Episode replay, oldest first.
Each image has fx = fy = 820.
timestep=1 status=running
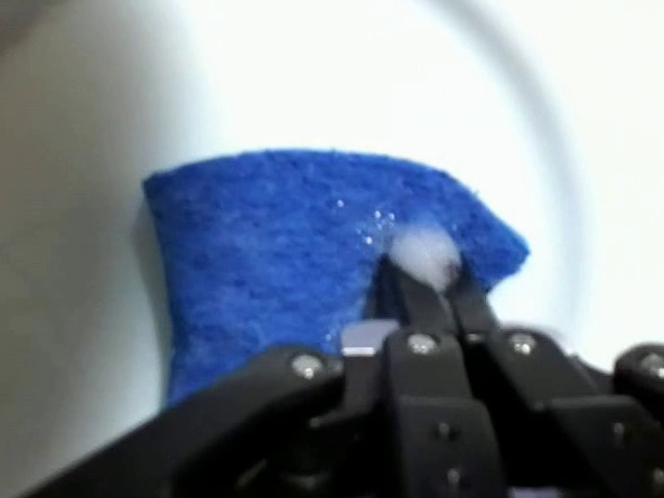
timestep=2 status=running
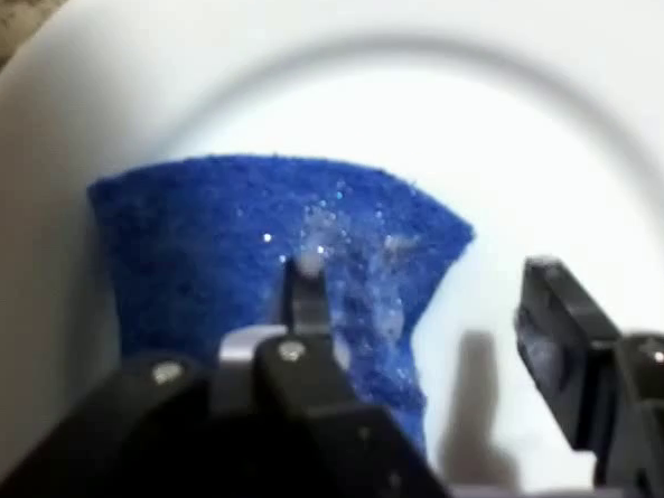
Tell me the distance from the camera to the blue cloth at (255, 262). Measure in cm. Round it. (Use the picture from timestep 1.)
17

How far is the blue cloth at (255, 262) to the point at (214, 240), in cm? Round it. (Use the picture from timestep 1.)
1

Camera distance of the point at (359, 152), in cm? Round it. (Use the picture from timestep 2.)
19

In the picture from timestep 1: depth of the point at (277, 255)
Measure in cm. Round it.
17

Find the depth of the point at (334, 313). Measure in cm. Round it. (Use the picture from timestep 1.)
17

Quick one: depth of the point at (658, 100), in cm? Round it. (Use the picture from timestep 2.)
19

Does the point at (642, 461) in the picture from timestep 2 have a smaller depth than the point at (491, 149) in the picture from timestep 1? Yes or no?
Yes.

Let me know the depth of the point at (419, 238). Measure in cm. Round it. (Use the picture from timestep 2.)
18

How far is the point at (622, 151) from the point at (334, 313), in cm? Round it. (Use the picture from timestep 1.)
7

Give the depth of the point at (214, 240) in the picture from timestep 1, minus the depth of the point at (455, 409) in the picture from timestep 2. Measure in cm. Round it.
-3

